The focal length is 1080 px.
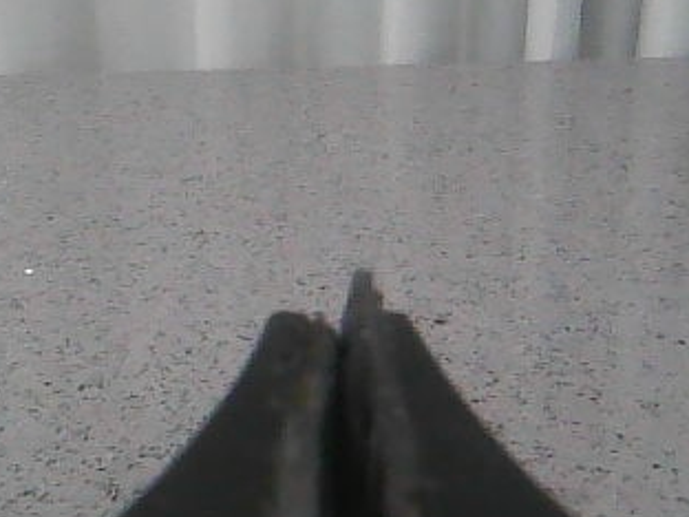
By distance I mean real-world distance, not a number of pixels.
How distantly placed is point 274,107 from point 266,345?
594mm

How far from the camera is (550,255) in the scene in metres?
0.52

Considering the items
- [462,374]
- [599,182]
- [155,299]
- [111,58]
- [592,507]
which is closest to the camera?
[592,507]

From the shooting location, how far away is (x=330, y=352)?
11.2cm

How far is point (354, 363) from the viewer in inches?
4.41

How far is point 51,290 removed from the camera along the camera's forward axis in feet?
1.61

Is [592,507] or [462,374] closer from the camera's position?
[592,507]

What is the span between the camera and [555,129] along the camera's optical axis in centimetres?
66.0

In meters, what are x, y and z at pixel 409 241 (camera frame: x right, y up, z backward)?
(0.032, 0.008, -0.530)

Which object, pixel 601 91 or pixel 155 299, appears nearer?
pixel 155 299

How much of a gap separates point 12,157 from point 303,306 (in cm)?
23.8

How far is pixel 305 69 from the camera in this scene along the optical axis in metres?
0.76

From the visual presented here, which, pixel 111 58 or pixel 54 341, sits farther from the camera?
pixel 111 58

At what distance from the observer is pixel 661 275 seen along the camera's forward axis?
501 mm

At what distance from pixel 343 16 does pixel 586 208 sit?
0.29 meters

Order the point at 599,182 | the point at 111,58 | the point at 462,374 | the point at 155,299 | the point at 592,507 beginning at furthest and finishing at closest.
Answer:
the point at 111,58, the point at 599,182, the point at 155,299, the point at 462,374, the point at 592,507

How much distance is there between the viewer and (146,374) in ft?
1.42

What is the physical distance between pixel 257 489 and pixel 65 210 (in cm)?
50.0

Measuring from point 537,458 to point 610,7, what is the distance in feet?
1.60

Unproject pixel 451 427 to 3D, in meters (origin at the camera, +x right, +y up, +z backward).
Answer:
(0.009, -0.014, -0.094)

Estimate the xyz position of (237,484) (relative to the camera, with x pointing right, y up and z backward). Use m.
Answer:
(-0.008, -0.017, -0.084)

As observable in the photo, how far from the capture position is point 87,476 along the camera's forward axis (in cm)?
38.0

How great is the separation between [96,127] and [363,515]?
59.7 cm
